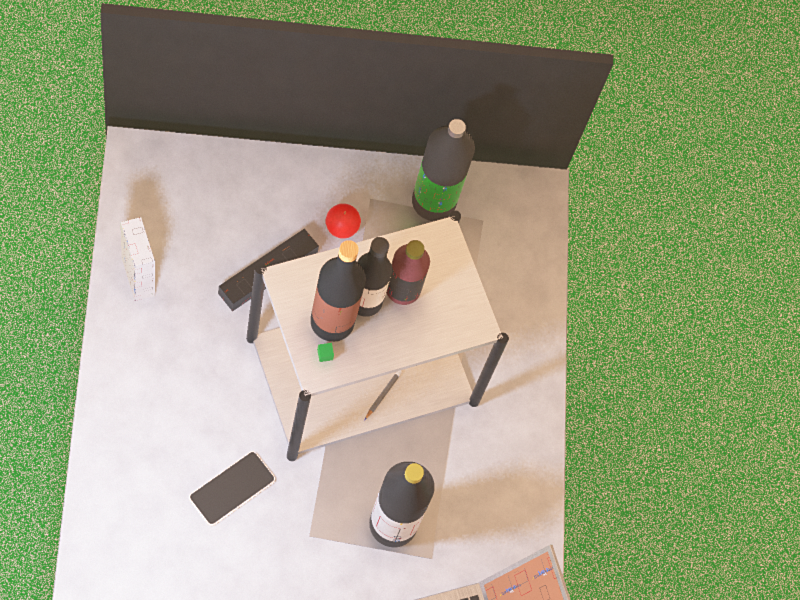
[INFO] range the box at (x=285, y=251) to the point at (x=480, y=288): 0.47 metres
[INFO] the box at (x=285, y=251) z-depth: 3.68 metres
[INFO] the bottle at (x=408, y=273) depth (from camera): 3.24 metres
